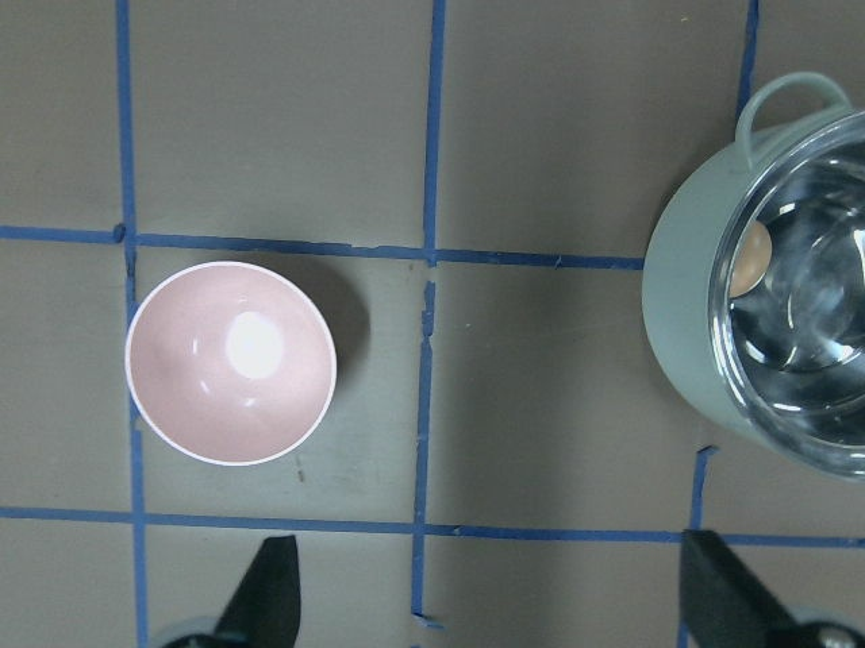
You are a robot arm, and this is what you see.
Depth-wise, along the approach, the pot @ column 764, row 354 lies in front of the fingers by thirty-three centimetres.
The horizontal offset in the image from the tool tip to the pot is twenty-four centimetres right.
